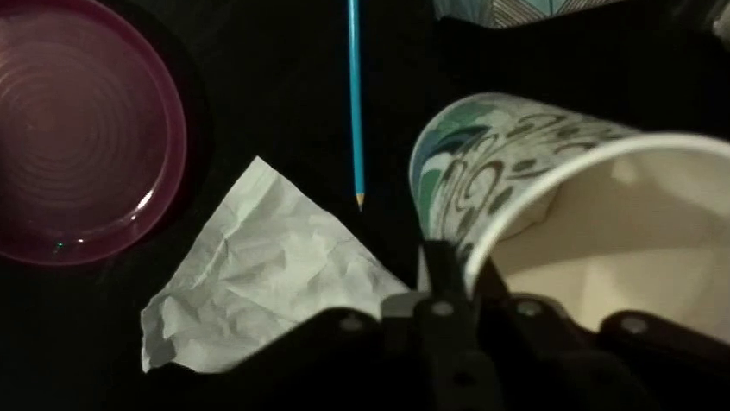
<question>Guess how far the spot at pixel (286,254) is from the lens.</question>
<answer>approximately 0.466 m</answer>
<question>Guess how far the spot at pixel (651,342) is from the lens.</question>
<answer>approximately 0.118 m</answer>
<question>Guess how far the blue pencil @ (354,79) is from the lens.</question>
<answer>approximately 0.435 m</answer>
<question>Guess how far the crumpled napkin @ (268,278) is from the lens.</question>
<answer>approximately 0.464 m</answer>
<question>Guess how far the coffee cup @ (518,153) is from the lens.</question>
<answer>approximately 0.170 m</answer>
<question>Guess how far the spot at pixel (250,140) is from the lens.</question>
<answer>approximately 0.442 m</answer>
